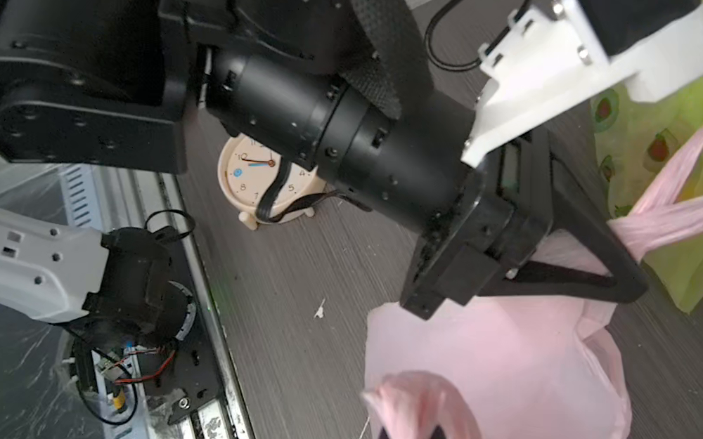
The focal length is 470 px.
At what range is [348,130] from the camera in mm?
176

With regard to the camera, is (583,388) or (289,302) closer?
(583,388)

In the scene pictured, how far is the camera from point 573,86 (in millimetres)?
145

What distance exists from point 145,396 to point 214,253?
0.482 feet

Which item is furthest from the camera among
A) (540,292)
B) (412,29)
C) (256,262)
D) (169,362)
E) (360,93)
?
(256,262)

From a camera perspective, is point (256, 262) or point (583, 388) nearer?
point (583, 388)

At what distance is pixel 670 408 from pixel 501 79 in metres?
0.42

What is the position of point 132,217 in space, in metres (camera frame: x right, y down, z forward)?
(-0.252, -0.006, 0.613)

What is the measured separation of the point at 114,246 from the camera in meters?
0.43

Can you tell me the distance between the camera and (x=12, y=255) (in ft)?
1.21

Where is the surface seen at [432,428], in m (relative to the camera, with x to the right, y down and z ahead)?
(0.015, 0.035, 0.088)

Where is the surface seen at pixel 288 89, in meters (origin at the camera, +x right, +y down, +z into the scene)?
(-0.022, -0.044, 0.173)

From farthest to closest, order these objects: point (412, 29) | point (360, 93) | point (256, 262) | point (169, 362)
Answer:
point (256, 262) > point (169, 362) > point (360, 93) > point (412, 29)

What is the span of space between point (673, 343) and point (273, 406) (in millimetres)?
404

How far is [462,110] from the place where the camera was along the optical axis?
178 millimetres

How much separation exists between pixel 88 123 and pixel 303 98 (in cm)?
6.6

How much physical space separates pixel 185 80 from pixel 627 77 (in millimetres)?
142

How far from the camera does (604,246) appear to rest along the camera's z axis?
0.18 m

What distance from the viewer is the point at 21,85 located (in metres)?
0.15

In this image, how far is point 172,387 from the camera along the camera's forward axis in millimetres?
519

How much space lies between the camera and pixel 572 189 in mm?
175

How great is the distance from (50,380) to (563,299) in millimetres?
535
